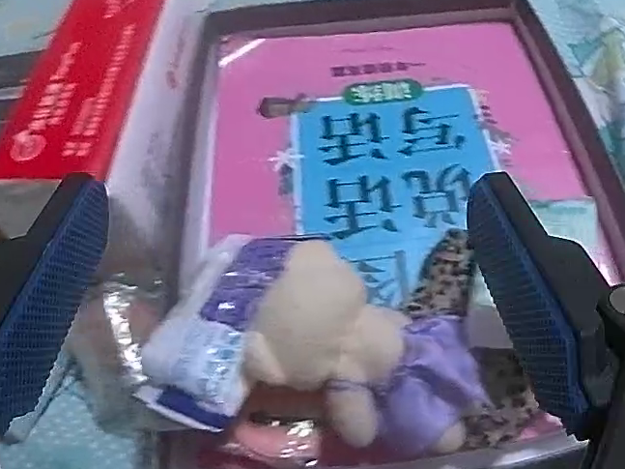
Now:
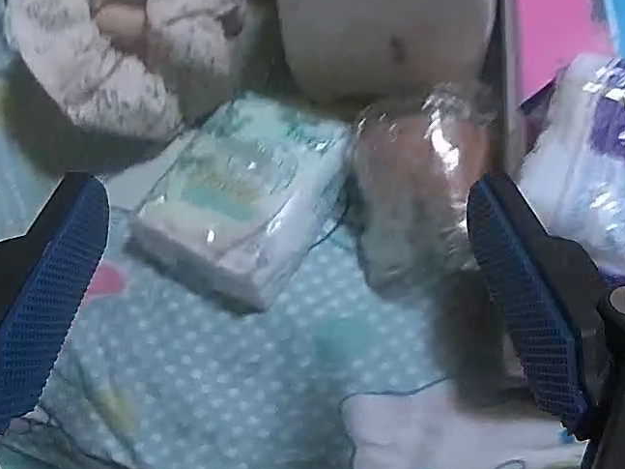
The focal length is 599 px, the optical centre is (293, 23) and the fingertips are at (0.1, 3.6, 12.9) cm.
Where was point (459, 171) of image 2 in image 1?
[131, 339]
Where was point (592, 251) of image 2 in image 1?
[192, 395]
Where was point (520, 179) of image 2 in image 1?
[144, 345]
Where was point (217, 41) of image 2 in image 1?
out of view
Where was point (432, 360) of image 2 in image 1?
out of view
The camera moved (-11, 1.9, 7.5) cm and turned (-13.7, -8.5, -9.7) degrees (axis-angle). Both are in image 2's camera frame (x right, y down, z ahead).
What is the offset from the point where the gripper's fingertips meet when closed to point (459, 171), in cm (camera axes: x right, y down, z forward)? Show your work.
Same point in image 1: (131, 339)
Lens distortion: too large to triangulate
Depth ≈ 18.8 cm
Right of the camera ≈ 5.5 cm
Down from the camera ≈ 4.9 cm
Offset = (right, down, depth) - fingertips = (5.5, 4.9, 18.8) - (0.1, 3.6, 12.9) = (5.4, 1.3, 5.9) cm
Between the fingers? no
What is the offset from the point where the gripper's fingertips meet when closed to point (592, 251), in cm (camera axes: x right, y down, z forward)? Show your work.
Same point in image 1: (192, 395)
Lens distortion: too large to triangulate
Depth ≈ 14.4 cm
Right of the camera ≈ 8.4 cm
Down from the camera ≈ 6.4 cm
Offset = (right, down, depth) - fingertips = (8.4, 6.4, 14.4) - (0.1, 3.6, 12.9) = (8.3, 2.8, 1.5) cm
Between the fingers? no
